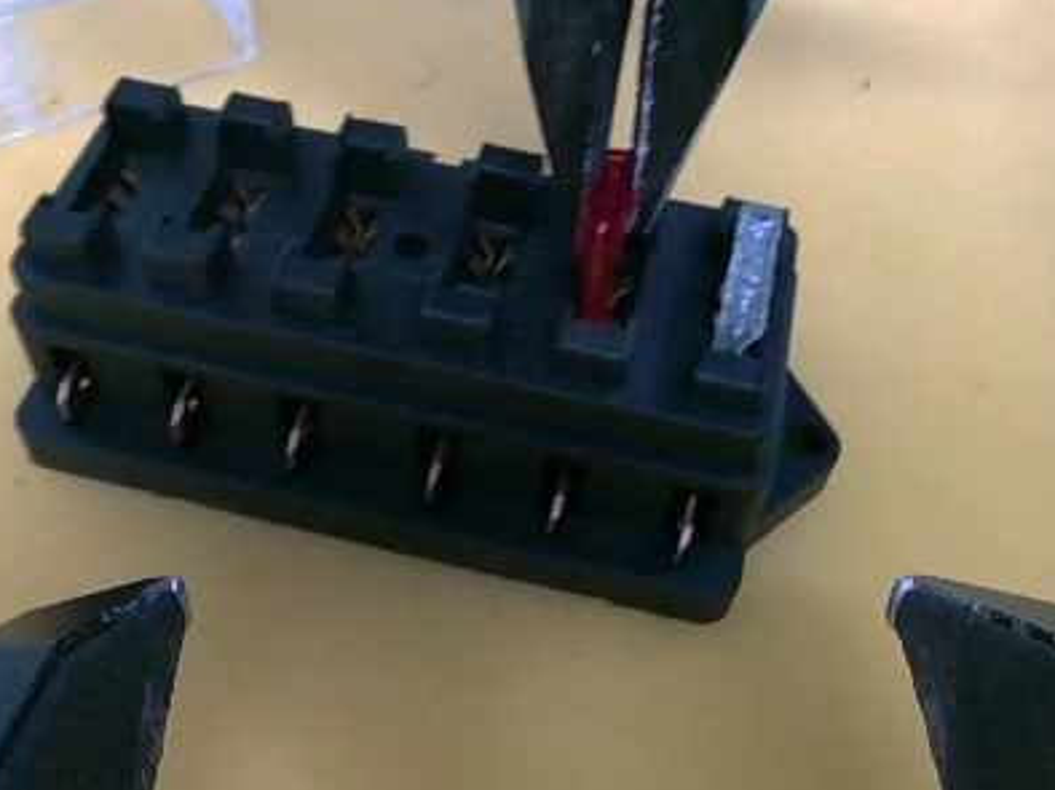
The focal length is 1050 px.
Width-wise, the black fuse box comes in at 48 millimetres.
Measured from the camera, the red fuse is 118 millimetres away.
The overall length of the black fuse box works out to 101 millimetres.
